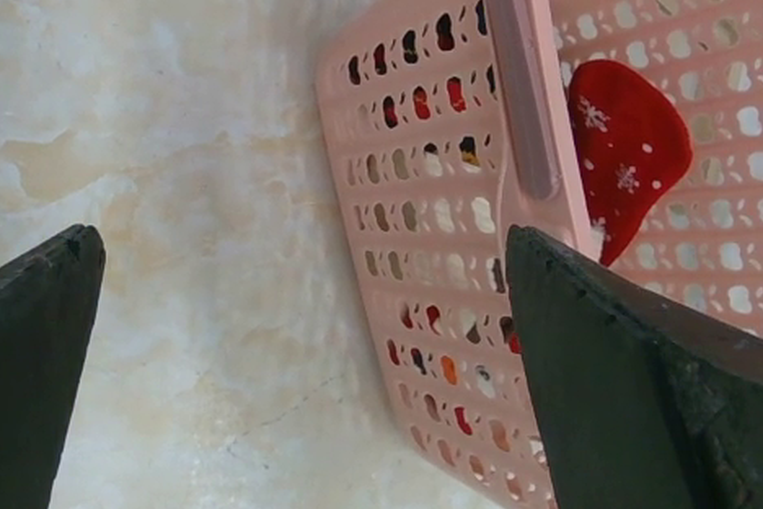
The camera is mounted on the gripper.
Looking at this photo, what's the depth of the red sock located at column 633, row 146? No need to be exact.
36 centimetres

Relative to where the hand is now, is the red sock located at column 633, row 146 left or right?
right

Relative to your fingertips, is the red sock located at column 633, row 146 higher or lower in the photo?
higher

